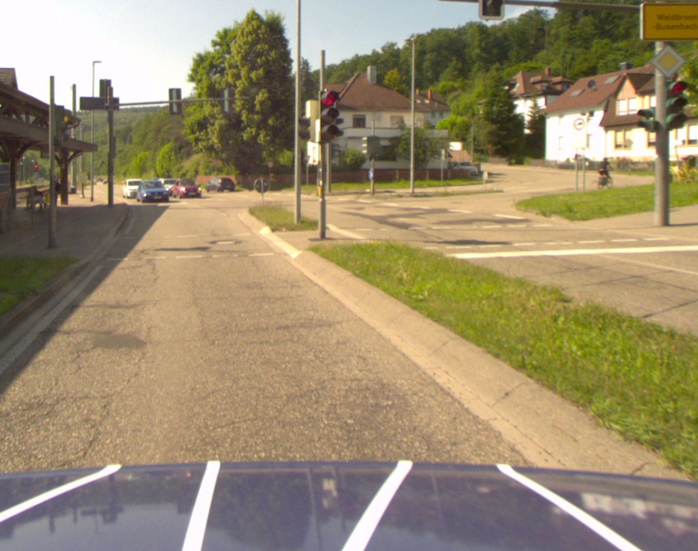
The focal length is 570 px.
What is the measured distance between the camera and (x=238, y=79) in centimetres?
5083

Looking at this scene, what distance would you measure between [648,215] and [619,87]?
49.6 meters

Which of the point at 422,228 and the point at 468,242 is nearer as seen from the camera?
the point at 468,242

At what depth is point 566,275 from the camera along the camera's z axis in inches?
386

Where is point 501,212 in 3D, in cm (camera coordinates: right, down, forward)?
(510, -233, 2173)

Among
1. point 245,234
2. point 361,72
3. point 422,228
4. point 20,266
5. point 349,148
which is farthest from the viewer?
point 361,72

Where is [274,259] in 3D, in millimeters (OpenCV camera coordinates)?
(-1522, -310, 11202)

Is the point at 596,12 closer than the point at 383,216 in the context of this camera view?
Yes

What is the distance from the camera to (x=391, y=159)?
5563cm

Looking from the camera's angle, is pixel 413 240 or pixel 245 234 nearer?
pixel 413 240

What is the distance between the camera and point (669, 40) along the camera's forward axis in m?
14.7

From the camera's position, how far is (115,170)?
26.3 meters

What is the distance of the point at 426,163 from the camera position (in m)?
56.9

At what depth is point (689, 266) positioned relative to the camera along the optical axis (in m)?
10.7

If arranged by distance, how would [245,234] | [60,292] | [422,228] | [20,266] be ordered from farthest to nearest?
[422,228], [245,234], [20,266], [60,292]

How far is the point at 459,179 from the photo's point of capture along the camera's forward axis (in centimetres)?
5178

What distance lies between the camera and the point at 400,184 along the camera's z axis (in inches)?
1879

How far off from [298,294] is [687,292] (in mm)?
4907

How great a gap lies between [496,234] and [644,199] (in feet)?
27.2

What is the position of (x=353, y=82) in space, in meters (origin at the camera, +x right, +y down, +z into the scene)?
(0.41, -20.95, 61.27)

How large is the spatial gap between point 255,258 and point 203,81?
4733 centimetres

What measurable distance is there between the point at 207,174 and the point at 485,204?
160 feet

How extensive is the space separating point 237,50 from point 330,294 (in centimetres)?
4802
